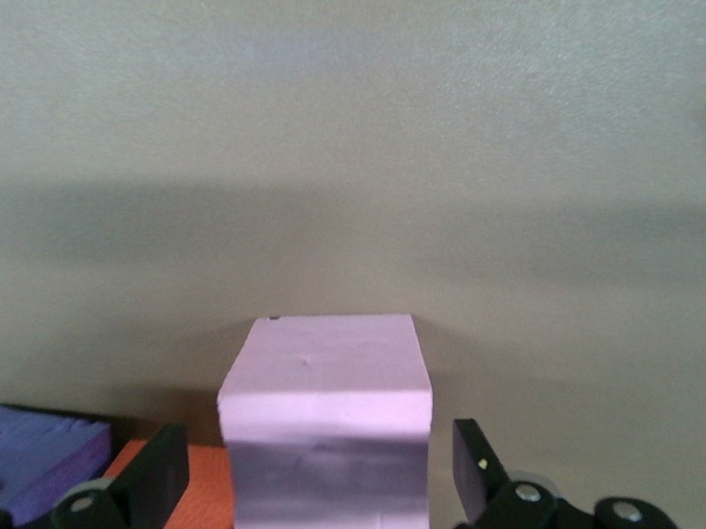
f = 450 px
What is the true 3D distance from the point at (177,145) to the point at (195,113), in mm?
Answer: 14 millimetres
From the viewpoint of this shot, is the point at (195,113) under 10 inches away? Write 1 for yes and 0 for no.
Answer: 1
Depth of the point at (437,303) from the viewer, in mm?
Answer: 183 millimetres
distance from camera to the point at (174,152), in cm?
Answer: 17 centimetres
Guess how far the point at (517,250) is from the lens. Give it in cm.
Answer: 18 centimetres
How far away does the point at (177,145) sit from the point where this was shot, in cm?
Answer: 17 centimetres
